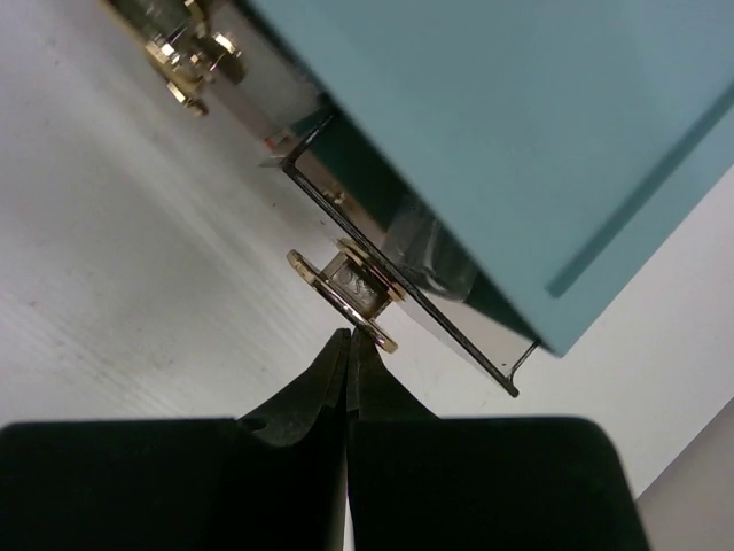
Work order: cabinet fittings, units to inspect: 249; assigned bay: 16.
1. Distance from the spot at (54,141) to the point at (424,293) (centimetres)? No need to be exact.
18
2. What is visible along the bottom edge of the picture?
A pair of dark gripper fingers is visible there.
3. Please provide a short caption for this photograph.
Gripper near a brass-coloured knob
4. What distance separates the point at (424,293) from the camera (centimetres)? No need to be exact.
13
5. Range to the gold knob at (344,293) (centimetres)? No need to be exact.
13
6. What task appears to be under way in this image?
The gripper appears to be reaching for or grasping a gold-coloured knob.
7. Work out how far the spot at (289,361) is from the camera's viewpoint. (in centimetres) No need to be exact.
25
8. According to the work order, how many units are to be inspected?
249 units
